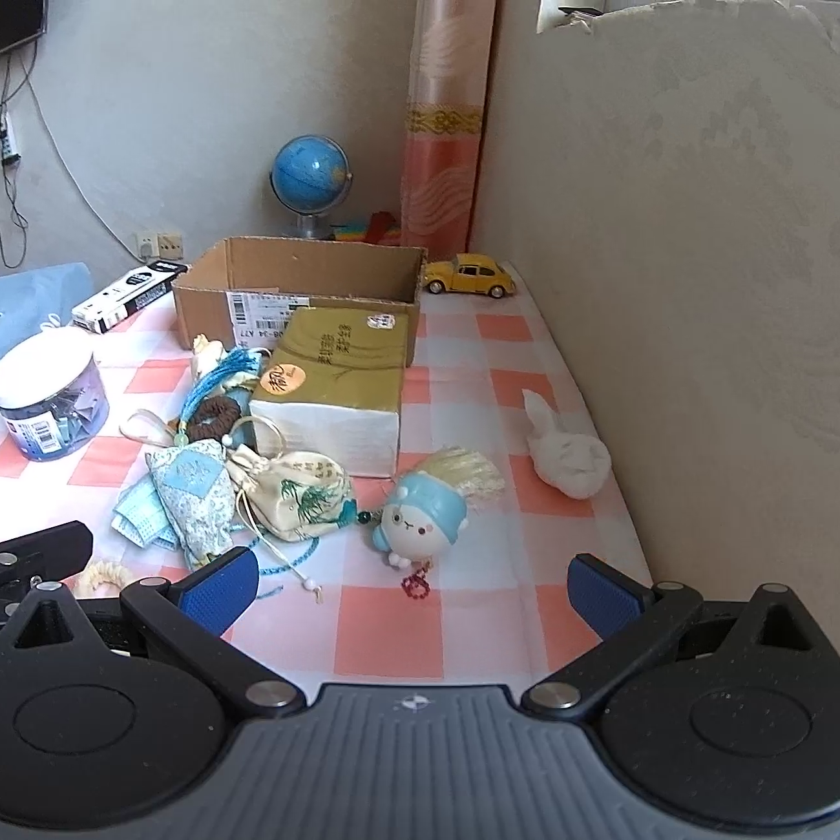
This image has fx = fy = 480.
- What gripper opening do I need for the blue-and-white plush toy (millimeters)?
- 44 millimetres.
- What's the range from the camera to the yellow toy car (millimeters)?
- 550 millimetres.
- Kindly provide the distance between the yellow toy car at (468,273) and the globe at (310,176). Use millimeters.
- 748 millimetres.
